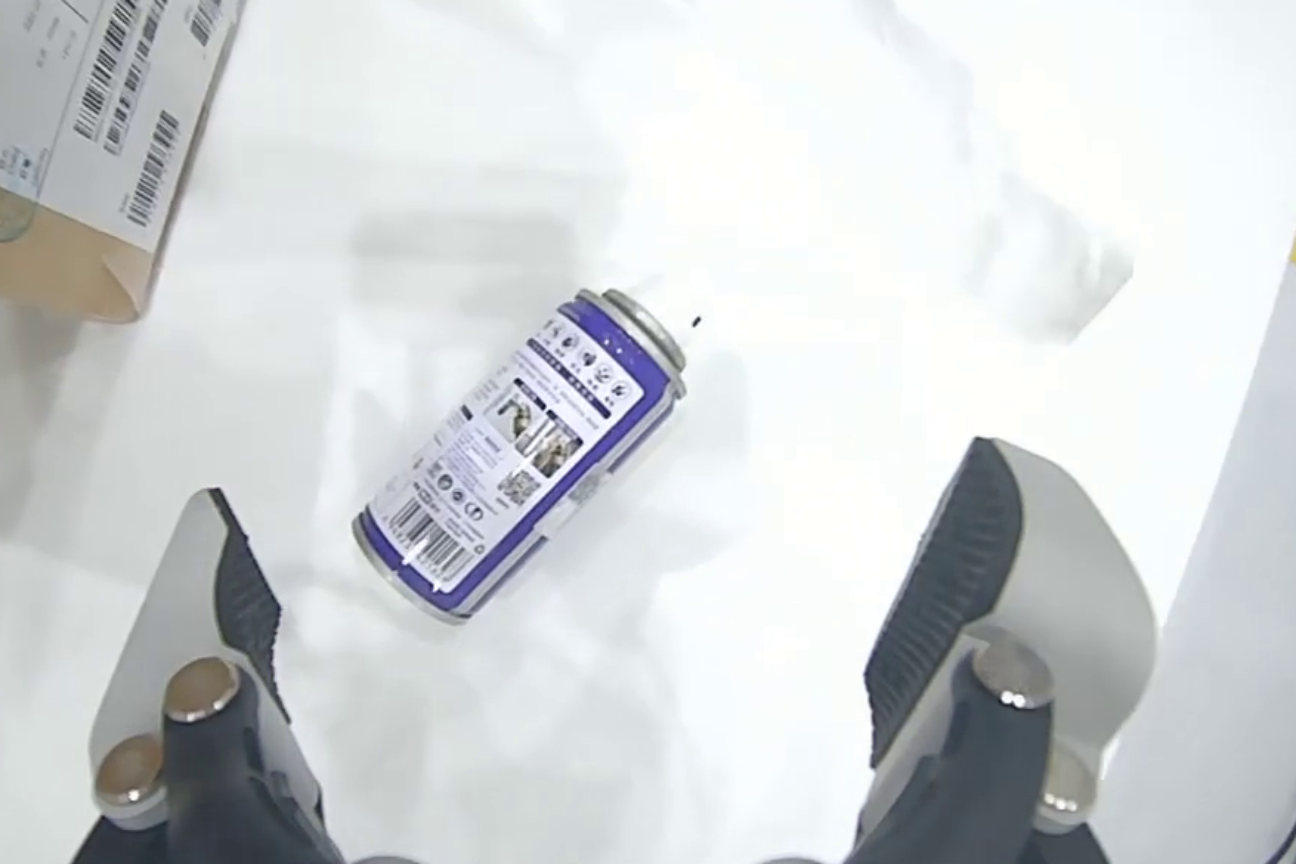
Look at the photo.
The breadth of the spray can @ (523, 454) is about forty-one millimetres.
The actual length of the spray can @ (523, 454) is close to ninety-seven millimetres.
